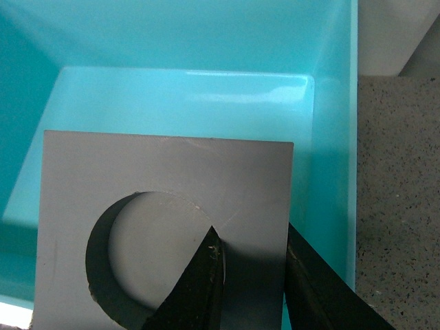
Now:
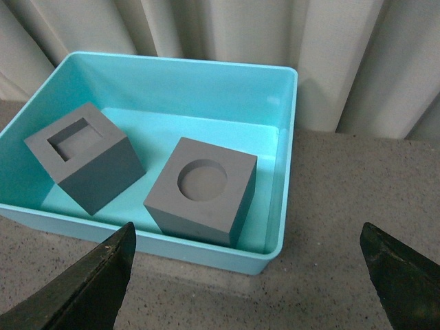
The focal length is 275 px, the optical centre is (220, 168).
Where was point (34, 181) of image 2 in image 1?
out of view
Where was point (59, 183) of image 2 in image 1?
out of view
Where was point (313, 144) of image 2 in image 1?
[368, 98]
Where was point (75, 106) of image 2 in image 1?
[15, 73]
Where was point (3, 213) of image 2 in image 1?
out of view
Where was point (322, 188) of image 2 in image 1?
[383, 170]
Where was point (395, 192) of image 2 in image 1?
out of view
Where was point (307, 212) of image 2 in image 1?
[362, 212]
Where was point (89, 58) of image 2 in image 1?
out of view
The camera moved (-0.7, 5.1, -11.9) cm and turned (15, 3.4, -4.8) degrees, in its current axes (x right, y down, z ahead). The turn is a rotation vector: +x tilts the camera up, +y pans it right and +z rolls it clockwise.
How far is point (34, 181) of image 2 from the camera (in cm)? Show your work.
Match in image 1: out of view, so can't triangulate
Depth by eye ≈ 34.9 cm
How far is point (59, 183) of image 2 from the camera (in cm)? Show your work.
Match in image 1: out of view, so can't triangulate
Depth by eye ≈ 28.5 cm
